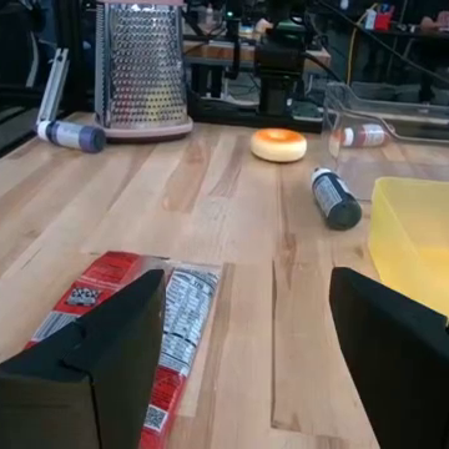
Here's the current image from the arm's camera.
Question: To swap the places of the orange doughnut at (280, 144) and the metal grater at (142, 67), which way in the image must the metal grater at (142, 67) move, left or right?
Answer: Right.

Question: Would sliding the red snack packet at (185, 319) a little leftward in the image bring it nearer to the small dark bottle at (336, 201)?
Answer: No.

Question: Which edge should a side-to-side scan start from, left or right, if the orange doughnut at (280, 144) is meant to come ahead of the red snack packet at (185, 319)?
Answer: Right.

Question: If the metal grater at (142, 67) tows the small dark bottle at (336, 201) behind it, which way is the pair heading in the image, right or left?
Answer: Left.

Question: Would the small dark bottle at (336, 201) take up less of the picture if it were relocated to the red snack packet at (185, 319)'s position?
Answer: No.

